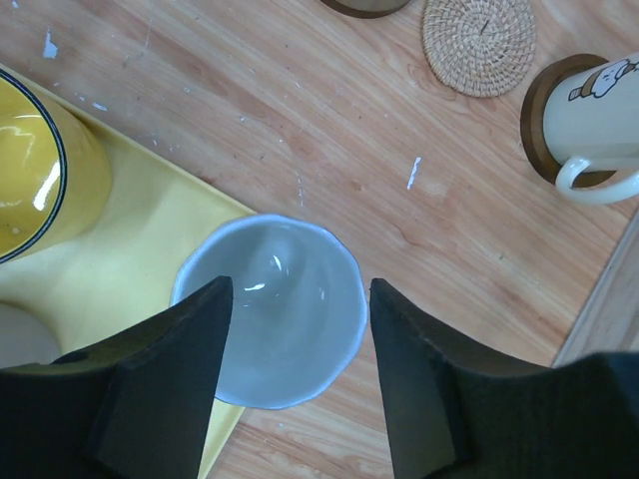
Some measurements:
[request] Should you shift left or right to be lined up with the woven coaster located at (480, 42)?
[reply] Horizontally, the woven coaster is offset from the gripper to the right.
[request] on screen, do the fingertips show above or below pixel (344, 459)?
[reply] In the picture, the fingertips are above pixel (344, 459).
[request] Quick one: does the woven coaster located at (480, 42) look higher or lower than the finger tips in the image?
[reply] The woven coaster located at (480, 42) is higher in the image.
